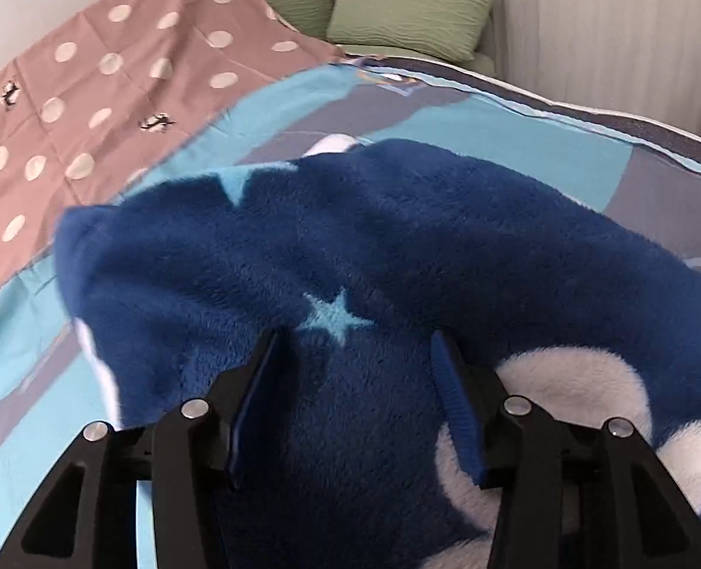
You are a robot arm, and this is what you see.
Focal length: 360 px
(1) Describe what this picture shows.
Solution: Two black gripper fingers are at a fuzzy dark blue blanket on a bed with teal and grey bedding, a pink cloth with white dots and green cushions behind.
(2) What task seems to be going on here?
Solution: The grippers seem to be handling a blanket on a bed, perhaps to fold or spread it.
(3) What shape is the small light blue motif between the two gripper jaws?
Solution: A five-pointed star
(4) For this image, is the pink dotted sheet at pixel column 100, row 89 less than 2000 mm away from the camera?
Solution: Yep.
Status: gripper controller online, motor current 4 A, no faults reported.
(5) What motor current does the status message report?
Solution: The reported motor current is 4 A.
